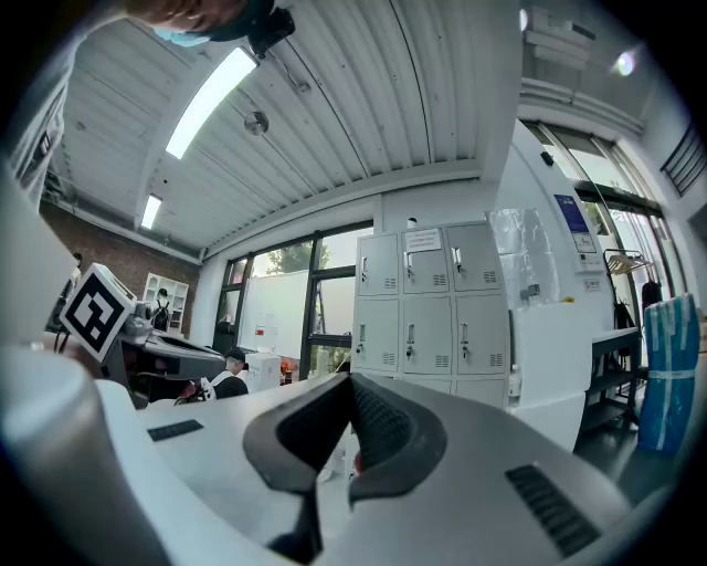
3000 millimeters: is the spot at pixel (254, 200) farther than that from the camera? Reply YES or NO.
NO.

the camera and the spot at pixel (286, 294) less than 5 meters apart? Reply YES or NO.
YES.

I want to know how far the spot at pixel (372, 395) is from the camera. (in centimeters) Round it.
8

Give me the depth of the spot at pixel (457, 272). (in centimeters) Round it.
86

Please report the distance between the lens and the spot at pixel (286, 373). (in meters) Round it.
1.87

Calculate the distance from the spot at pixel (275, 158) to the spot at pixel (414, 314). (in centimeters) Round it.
204

